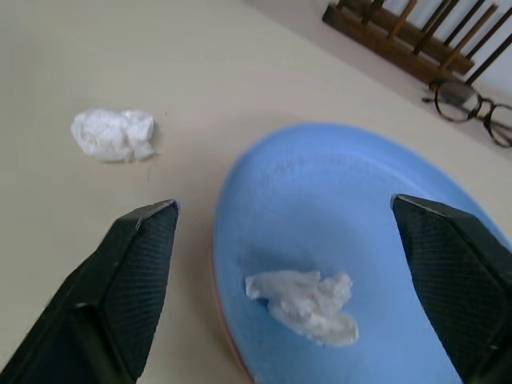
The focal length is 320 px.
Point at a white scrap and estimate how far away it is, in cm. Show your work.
Location: (308, 302)
Edge pixels: (300, 334), (302, 272)
Size in the image = √((302 - 300)² + (334 - 272)²) = 62 px
Physical size ≈ 2.9 cm
Distance from the camera = focal length × physical size / size in the image = 320 × 2.9 / 62 = 15.0 cm
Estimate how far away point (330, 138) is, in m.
0.209
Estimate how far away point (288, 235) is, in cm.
17.6
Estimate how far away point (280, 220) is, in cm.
17.9
